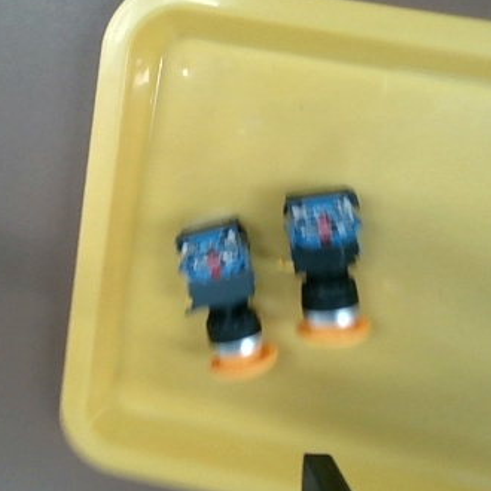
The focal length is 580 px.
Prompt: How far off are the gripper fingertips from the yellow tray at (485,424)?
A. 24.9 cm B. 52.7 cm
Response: A

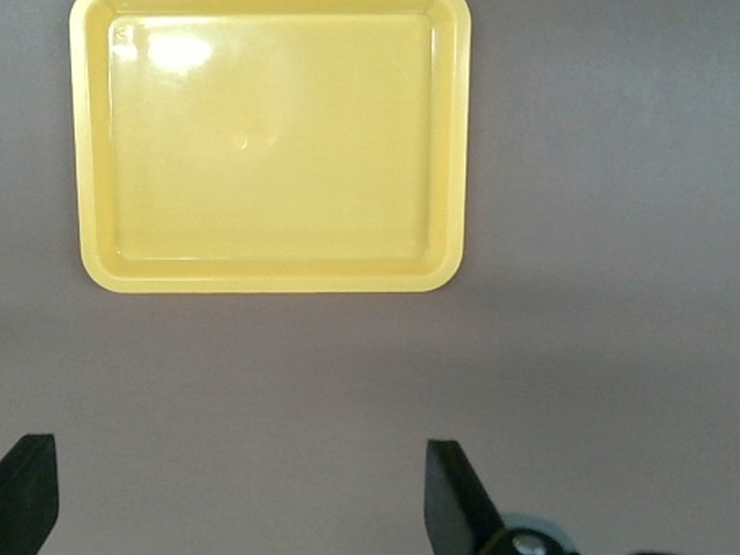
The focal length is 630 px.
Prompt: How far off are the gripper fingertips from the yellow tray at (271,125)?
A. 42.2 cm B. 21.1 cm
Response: A

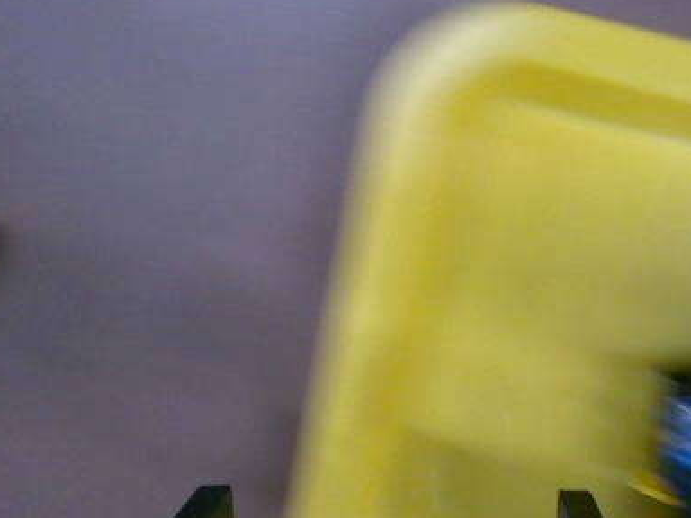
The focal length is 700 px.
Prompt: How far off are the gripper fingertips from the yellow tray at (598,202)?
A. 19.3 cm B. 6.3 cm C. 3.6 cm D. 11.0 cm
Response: D

